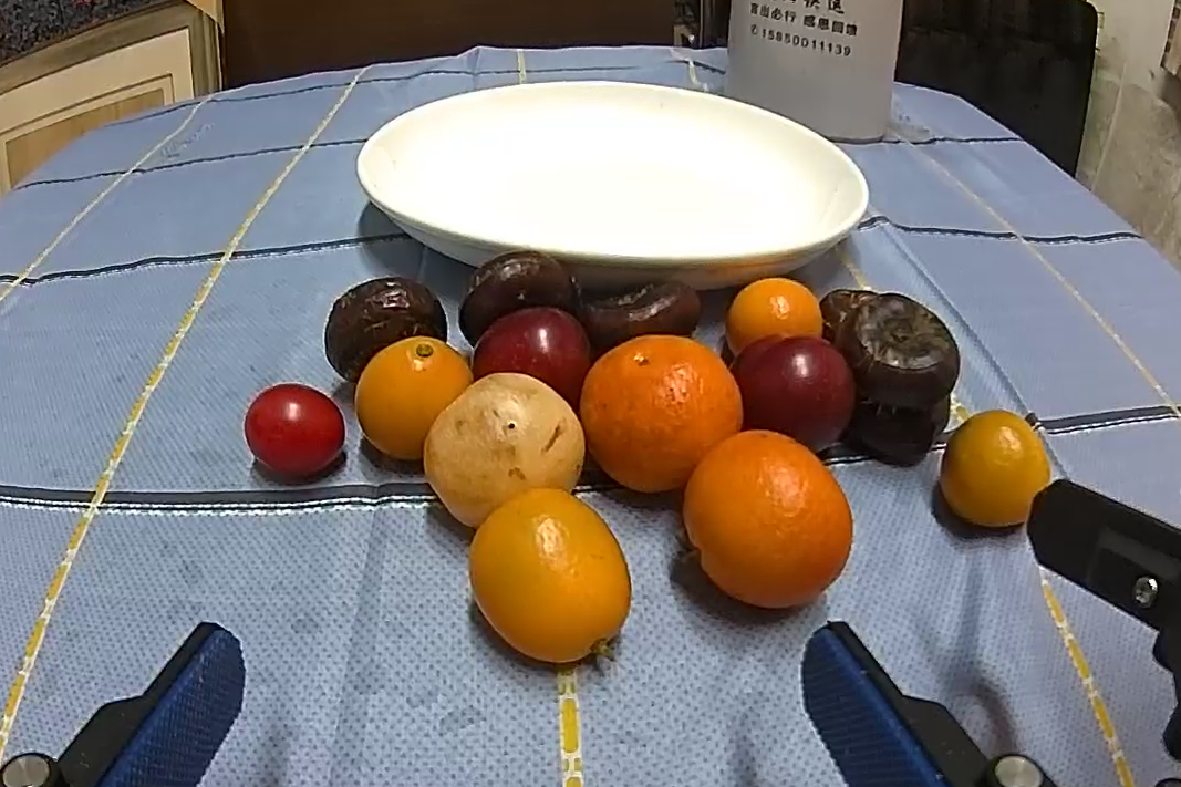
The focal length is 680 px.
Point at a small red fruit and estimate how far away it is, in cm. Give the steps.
Position in the image: (293, 424)
Edges: (294, 384), (294, 477)
Apparent size = 477 − 384 = 93 px
True size ≈ 2.8 cm
Depth = focal length × true size / apparent size = 680 × 2.8 / 93 = 20.5 cm
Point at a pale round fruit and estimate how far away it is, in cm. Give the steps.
Position in the image: (508, 438)
Edges: (426, 472), (576, 415)
Apparent size = √((576 − 426)² + (472 − 415)²) = 160 px
True size ≈ 4.2 cm
Depth = focal length × true size / apparent size = 680 × 4.2 / 160 = 17.9 cm
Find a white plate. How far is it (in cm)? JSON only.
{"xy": [619, 179], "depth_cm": 36.0}
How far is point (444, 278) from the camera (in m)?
0.292
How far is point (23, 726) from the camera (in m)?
0.142
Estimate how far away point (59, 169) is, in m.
0.483
